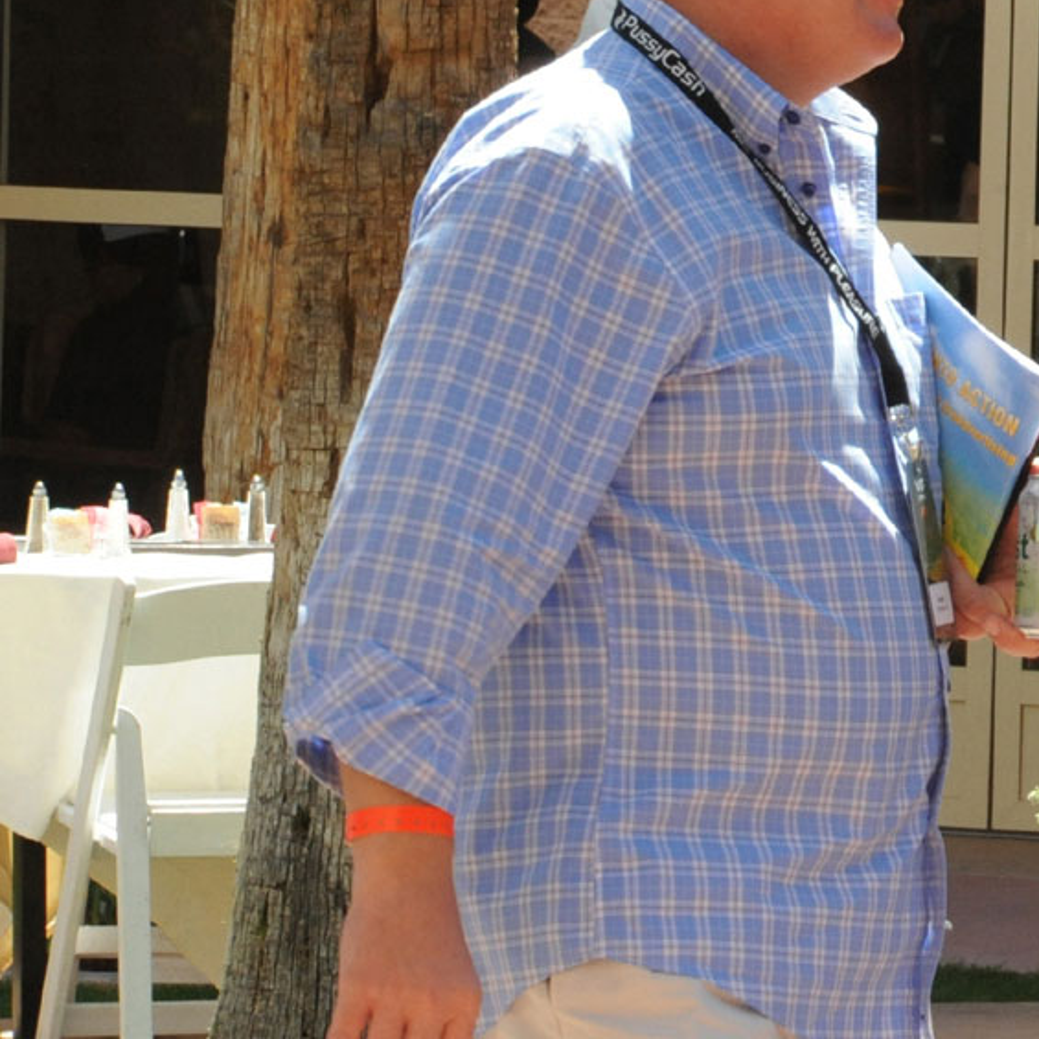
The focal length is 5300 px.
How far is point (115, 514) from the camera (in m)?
11.031
